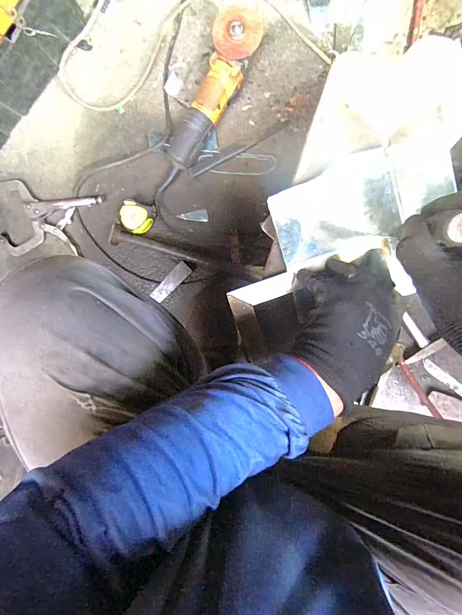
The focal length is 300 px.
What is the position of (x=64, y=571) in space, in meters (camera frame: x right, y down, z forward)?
(-0.092, 0.147, 0.169)

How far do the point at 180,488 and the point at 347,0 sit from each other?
0.856 m

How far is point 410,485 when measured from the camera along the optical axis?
0.331 metres

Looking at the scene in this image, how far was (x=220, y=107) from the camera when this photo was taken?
59.3 centimetres

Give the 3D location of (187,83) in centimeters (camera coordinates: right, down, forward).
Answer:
(-8.9, -46.3, 62.7)

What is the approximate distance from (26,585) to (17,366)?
15.5 centimetres

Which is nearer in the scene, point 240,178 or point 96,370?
point 96,370

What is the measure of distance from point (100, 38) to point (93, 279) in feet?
2.177

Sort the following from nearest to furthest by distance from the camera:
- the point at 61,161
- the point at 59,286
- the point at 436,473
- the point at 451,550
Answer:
the point at 59,286 → the point at 451,550 → the point at 436,473 → the point at 61,161

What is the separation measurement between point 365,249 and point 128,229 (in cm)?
48.6

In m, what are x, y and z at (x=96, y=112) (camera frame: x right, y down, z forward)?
(-0.294, -0.426, 0.663)

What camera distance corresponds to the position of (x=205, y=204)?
666mm

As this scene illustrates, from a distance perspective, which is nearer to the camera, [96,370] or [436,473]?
[96,370]

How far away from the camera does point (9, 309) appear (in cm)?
25.2

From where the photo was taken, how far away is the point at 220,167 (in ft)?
2.130

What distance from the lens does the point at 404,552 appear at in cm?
30.8

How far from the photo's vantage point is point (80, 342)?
0.873 feet

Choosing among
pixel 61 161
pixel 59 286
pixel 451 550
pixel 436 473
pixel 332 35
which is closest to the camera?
pixel 59 286

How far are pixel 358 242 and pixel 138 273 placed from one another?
49.6 cm

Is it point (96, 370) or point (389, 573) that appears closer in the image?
point (96, 370)

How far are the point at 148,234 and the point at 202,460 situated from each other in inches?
21.68

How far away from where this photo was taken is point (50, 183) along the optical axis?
2.263 feet

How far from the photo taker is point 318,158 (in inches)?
14.50
